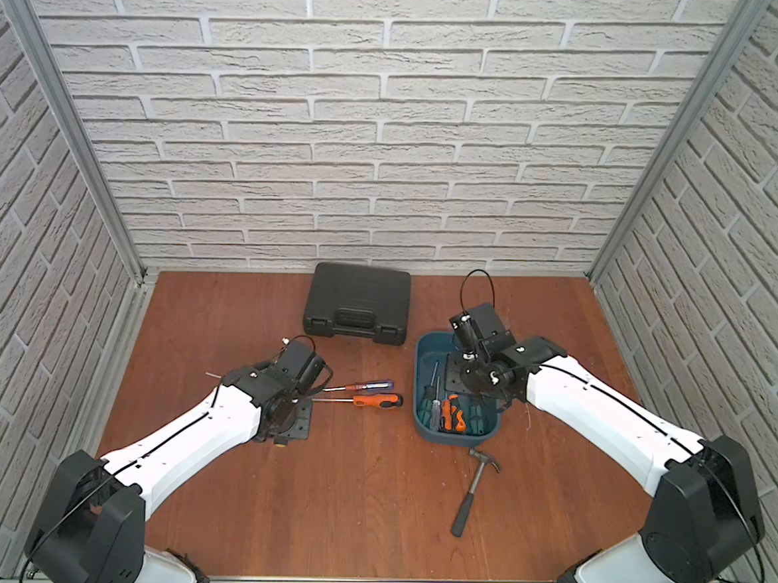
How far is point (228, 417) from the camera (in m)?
0.551
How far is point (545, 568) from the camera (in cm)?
80.7
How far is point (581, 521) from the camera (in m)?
0.857
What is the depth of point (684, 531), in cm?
43.9
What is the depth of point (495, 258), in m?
1.241
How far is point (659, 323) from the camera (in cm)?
102.7
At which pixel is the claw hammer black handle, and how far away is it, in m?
(459, 524), 0.844 m
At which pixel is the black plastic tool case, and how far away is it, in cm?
(333, 287), 116.4 cm
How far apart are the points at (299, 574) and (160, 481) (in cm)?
44.1
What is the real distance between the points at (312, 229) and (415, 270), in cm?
29.3
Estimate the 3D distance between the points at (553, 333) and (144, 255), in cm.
102.9
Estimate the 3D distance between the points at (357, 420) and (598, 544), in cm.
47.3
